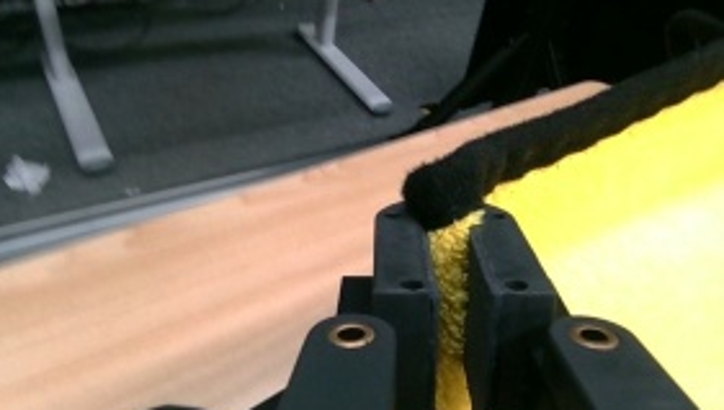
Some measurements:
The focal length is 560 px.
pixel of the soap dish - not in this picture
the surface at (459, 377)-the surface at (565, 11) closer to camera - the surface at (459, 377)
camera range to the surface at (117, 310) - 0.294 metres
